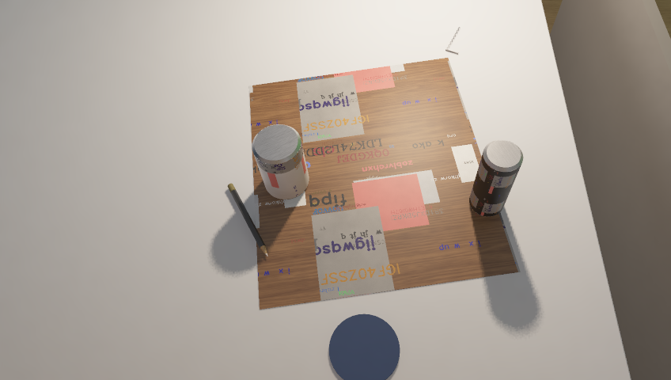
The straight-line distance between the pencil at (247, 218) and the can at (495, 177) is 38.1 cm.
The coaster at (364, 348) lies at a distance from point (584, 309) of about 31.0 cm.
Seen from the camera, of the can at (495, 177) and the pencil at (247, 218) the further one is the pencil.
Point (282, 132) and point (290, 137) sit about 1.6 cm from each other.
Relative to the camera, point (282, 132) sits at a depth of 76.7 cm.
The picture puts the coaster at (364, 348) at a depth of 69.7 cm.
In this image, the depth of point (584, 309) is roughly 70.7 cm.
